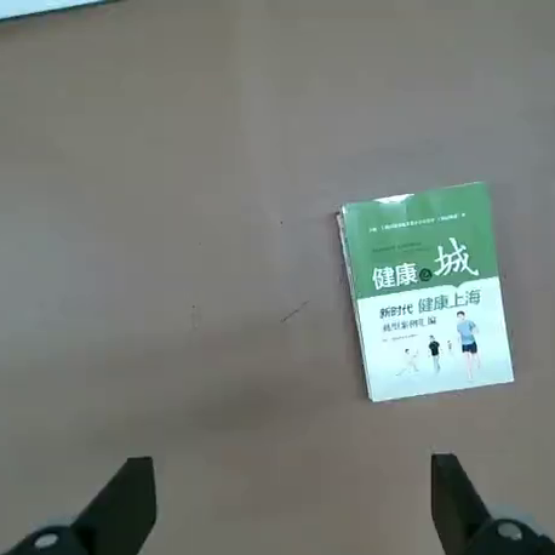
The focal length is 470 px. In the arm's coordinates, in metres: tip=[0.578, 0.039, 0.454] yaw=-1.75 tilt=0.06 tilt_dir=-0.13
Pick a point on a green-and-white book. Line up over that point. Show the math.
Green-and-white book: at (424, 289)
Going straight down, the gripper lands at: (318, 316)
Gap right in the picture ≈ 0.128 m
Gap up in the picture ≈ 0.036 m
Picture right, in the arm's axes = (cos(yaw), sin(yaw)) = (cos(-1.75), sin(-1.75)) = (-0.178, -0.984)
Picture up, in the arm's axes = (-sin(yaw), cos(yaw)) = (0.984, -0.178)
Move = gap right × picture right + gap up × picture up = 0.128 × (-0.178, -0.984) + 0.036 × (0.984, -0.178) = (0.013, -0.132) m
Goal = tip + move = (0.578, 0.039) + (0.013, -0.132) = (0.591, -0.093) m
Distance to move = √(0.013² + (-0.132)²) = 0.133 m
Lined up already (within 0.02 m)? 0.133 ≥ 0.02, so no
